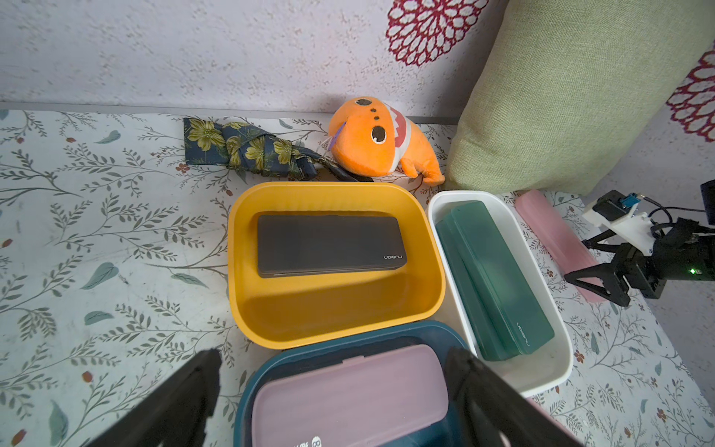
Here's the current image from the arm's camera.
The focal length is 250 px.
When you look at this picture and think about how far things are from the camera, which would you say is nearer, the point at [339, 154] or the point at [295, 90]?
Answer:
Of the point at [295, 90] and the point at [339, 154], the one nearer the lens is the point at [339, 154].
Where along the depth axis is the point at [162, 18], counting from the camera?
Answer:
The range from the camera to the point at [162, 18] is 28.7 centimeters.
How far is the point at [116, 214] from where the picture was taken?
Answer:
In camera coordinates, the point at [116, 214] has a depth of 28.1 centimeters.
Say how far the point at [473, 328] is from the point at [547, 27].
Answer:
The point at [473, 328] and the point at [547, 27] sit about 37.3 centimeters from each other.
